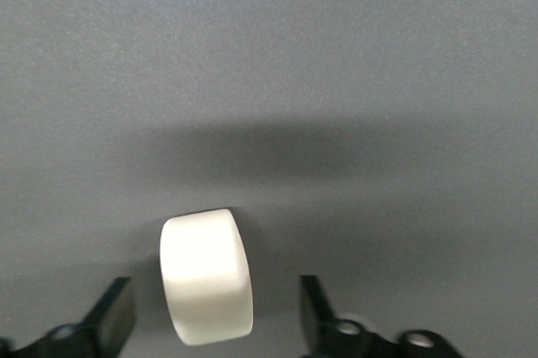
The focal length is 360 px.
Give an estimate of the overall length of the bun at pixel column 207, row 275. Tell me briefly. Looks like 56 millimeters.
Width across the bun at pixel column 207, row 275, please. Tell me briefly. My estimate is 35 millimeters.
